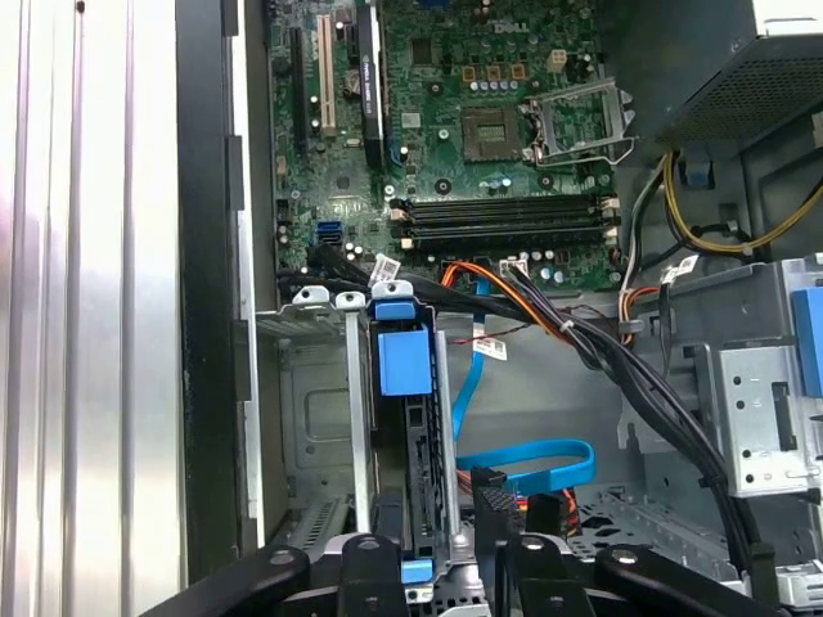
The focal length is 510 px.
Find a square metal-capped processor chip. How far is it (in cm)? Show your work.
Location: (490, 127)
Endpoints: (463, 135), (519, 133)
Apparent size = sqrt((519 - 463)^2 + (135 - 133)^2) = 56 px
Real size ≈ 4.1 cm
Depth = focal length * real size / apparent size = 510 * 4.1 / 56 = 37.3 cm
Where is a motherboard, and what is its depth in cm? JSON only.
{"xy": [446, 131], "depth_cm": 37.3}
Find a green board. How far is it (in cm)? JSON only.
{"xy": [435, 48], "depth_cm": 38.5}
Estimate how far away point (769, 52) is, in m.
0.247
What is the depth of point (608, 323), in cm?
36.8
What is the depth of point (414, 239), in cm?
34.5
